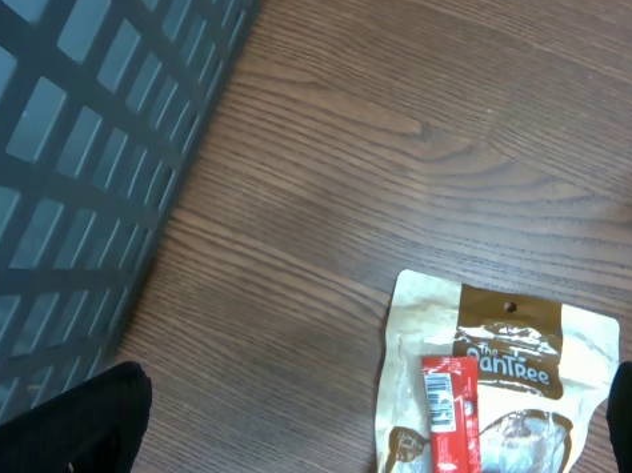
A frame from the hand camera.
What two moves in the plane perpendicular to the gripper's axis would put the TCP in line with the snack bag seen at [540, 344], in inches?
Right 4.3in and down 4.4in
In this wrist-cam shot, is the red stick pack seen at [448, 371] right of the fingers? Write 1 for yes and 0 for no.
1
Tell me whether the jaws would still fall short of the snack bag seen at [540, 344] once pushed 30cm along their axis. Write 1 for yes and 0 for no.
0
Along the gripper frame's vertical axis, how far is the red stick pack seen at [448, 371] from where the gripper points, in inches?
Down 4.6in
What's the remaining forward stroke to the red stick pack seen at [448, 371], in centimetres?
Approx. 12.7cm
